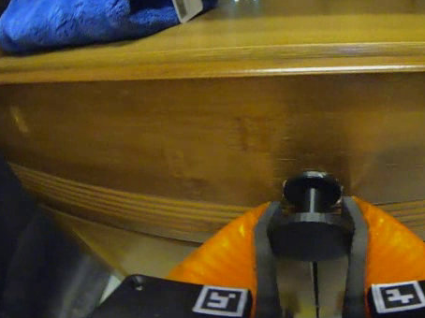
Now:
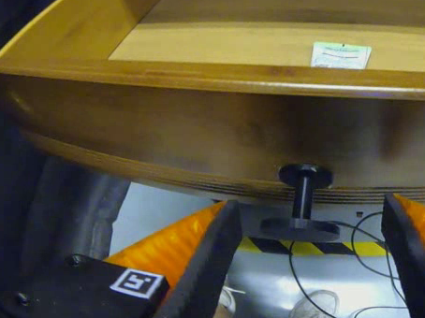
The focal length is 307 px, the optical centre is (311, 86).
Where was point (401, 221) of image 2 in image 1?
on the gripper
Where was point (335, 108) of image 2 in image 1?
on the gripper
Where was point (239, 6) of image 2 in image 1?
hidden
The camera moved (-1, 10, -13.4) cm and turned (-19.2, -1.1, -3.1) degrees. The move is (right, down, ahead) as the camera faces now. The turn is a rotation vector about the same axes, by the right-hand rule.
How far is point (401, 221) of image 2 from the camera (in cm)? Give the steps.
In image 1: it moves with the camera, so can't triangulate
Depth ≈ 11.3 cm
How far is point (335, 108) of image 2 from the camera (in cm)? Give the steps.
In image 1: it moves with the camera, so can't triangulate
Depth ≈ 11.8 cm
